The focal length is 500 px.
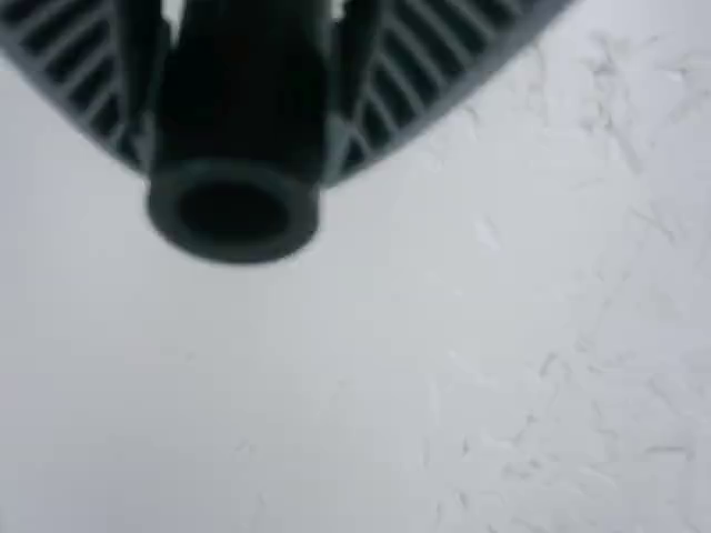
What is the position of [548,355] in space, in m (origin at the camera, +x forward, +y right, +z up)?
(0.249, 0.098, -0.048)

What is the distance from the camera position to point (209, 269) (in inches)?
10.05

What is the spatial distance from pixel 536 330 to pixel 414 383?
0.215 ft

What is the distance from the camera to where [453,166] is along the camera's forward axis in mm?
259

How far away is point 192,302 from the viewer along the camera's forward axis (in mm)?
253

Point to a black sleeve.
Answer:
(233,211)

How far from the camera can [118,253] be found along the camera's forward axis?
0.26 metres

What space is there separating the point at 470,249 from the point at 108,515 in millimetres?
218

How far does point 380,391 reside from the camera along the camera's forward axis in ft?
0.81

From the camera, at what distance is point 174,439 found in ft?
0.81

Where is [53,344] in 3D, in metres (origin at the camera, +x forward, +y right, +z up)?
(0.251, -0.146, -0.043)

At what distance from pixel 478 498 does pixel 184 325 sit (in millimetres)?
165

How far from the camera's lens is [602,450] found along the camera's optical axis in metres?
0.24

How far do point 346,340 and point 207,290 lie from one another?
2.92 inches

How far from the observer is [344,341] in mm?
251
